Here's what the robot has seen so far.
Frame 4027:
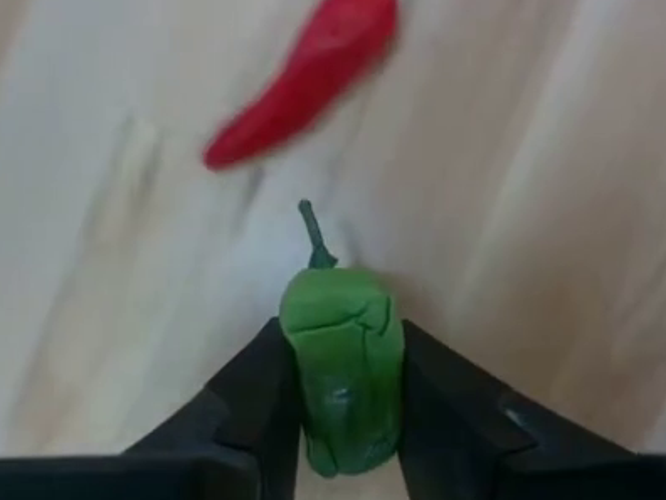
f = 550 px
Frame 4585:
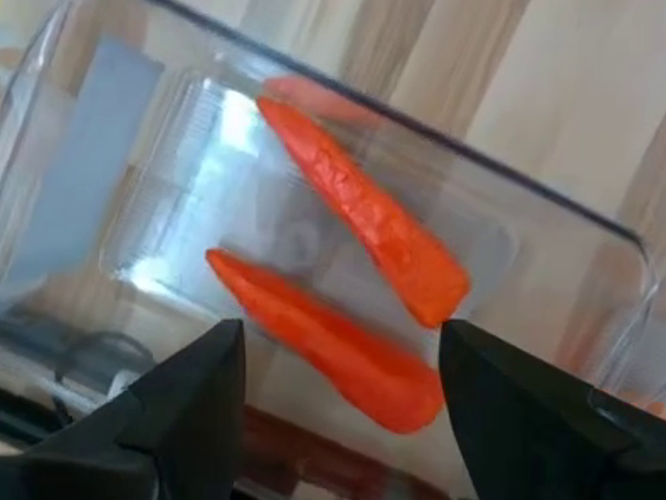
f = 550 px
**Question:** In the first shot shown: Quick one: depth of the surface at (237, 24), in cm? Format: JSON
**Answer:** {"answer_cm": 12.8}

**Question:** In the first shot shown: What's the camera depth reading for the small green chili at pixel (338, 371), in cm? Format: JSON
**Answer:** {"answer_cm": 9.0}

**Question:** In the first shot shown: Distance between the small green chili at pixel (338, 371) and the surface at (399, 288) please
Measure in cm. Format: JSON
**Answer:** {"answer_cm": 3.2}

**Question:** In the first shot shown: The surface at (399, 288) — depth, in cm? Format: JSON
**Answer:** {"answer_cm": 11.7}

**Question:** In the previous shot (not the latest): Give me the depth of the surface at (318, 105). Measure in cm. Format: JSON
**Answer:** {"answer_cm": 11.9}

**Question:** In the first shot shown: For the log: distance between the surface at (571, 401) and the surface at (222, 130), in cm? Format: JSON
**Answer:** {"answer_cm": 9.2}

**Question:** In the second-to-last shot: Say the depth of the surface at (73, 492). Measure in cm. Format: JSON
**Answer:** {"answer_cm": 3.4}

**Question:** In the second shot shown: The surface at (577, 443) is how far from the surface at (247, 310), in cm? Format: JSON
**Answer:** {"answer_cm": 24.1}

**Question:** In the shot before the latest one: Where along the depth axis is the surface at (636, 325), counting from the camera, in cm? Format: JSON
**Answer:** {"answer_cm": 10.8}

